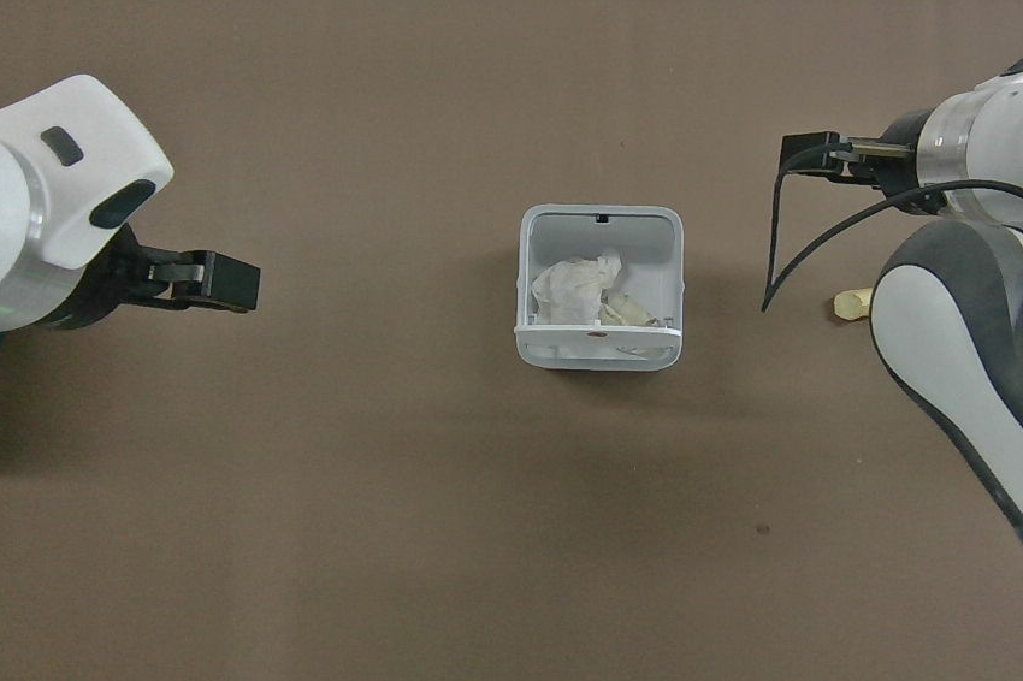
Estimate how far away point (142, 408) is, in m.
0.85
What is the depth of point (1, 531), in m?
0.83
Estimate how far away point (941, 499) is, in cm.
85.2
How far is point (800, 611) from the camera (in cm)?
84.4
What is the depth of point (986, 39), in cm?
92.7
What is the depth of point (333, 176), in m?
0.90
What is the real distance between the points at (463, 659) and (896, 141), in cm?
63.7
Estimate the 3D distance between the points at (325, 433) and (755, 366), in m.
0.46
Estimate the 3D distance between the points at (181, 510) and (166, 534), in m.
0.03
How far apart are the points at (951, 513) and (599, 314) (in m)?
0.42
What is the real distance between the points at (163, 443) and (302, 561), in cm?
19.0
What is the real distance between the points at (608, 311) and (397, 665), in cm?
41.3
